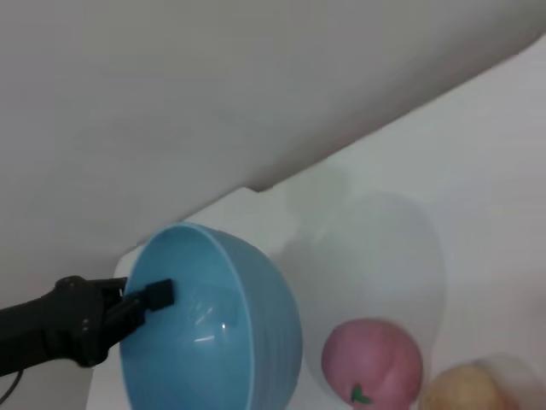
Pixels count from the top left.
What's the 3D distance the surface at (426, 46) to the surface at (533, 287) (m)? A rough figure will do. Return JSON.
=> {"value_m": 0.20}
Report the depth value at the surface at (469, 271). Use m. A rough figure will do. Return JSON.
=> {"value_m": 0.33}
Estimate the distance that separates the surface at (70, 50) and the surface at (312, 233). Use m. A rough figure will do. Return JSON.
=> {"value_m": 0.26}
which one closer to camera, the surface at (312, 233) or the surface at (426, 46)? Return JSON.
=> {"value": "surface at (426, 46)"}
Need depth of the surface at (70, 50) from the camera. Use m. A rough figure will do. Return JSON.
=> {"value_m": 0.42}
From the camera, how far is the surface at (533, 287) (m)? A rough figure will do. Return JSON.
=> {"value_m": 0.30}
